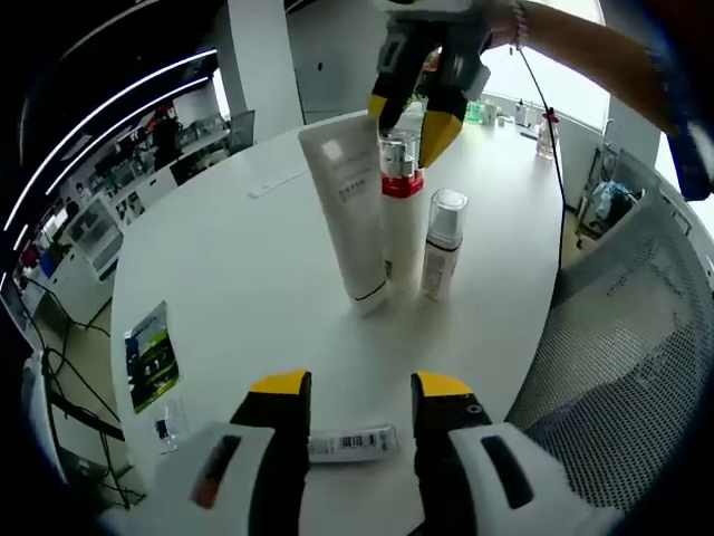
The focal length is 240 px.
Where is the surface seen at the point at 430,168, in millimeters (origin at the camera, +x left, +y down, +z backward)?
(-162, -236, -501)

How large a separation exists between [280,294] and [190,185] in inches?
31.29

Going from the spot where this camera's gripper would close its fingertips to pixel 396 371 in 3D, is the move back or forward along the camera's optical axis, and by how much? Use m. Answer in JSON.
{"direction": "forward", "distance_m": 0.077}

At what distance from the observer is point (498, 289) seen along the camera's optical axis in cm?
24.9

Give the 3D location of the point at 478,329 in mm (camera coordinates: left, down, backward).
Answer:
(-122, 64, -218)

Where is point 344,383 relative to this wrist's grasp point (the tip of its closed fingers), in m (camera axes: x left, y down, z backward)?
(0.013, 0.055, -0.073)

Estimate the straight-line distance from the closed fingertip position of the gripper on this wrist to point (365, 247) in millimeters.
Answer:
87

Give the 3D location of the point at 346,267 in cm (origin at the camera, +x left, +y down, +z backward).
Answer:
(1.2, -0.1, -19.5)

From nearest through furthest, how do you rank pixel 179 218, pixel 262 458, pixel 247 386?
pixel 262 458 → pixel 247 386 → pixel 179 218

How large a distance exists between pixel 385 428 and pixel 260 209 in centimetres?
44.2

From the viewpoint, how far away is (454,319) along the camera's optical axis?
23.1cm

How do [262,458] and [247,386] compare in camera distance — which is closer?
[262,458]

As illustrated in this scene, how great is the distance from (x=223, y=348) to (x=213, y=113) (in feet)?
17.66

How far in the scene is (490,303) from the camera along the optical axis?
23.8 centimetres

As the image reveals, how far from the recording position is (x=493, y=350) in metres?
0.20

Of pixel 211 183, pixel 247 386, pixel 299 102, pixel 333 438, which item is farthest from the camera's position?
pixel 299 102

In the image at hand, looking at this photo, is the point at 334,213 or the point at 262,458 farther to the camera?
the point at 334,213

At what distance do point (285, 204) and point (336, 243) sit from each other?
1.022ft

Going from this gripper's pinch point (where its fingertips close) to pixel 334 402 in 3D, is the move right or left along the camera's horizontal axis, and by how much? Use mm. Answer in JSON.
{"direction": "left", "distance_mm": 21}

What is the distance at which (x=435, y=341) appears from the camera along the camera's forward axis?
0.714ft

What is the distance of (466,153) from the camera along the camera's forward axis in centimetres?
57.6

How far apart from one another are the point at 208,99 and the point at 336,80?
9.878 feet

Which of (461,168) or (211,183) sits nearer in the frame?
(461,168)

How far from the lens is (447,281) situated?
0.23 meters

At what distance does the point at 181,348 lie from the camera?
0.747 ft

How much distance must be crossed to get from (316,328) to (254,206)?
1.123 feet

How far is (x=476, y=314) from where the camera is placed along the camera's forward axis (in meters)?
0.23
